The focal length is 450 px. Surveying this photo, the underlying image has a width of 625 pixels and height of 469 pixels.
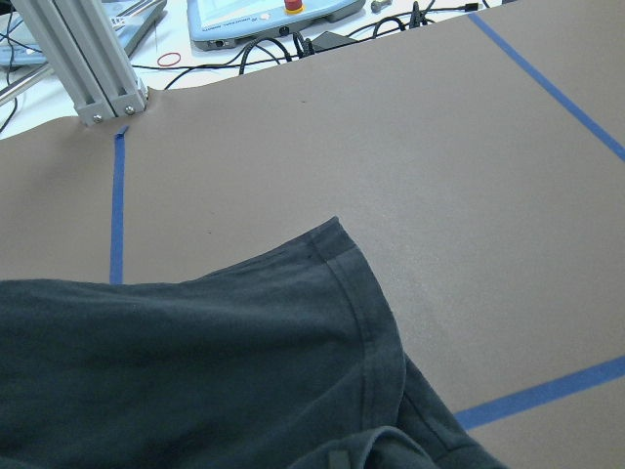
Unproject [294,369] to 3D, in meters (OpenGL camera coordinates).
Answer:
(-0.011, -0.079, -0.261)

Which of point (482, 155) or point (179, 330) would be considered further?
point (482, 155)

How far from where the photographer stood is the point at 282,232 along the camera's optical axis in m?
0.346

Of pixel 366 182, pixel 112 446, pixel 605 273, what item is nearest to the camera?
pixel 112 446

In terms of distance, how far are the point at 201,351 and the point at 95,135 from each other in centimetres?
29.7

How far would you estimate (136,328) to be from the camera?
0.875 ft

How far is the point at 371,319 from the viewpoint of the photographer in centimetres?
26.7

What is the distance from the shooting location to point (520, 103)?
0.405 metres

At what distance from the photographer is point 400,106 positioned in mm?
424

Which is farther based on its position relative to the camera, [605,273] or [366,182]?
[366,182]

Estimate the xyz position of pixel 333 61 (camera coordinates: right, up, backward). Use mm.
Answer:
(21, 186, -490)

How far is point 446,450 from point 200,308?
0.159 metres

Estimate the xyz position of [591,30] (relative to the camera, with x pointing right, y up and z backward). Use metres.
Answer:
(0.287, 0.209, -0.464)

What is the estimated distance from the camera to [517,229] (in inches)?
12.55

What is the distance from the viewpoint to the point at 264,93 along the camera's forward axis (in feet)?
1.533

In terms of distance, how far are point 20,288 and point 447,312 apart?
27.1 cm

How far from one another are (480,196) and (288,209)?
0.148 metres

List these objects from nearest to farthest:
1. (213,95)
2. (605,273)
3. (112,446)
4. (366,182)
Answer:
(112,446), (605,273), (366,182), (213,95)

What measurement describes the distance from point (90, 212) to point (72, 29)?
16.1 centimetres

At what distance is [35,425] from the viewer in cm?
25.8

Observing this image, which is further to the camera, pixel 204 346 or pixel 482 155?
pixel 482 155

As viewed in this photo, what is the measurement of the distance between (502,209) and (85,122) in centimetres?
40.1

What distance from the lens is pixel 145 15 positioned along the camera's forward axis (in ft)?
2.653
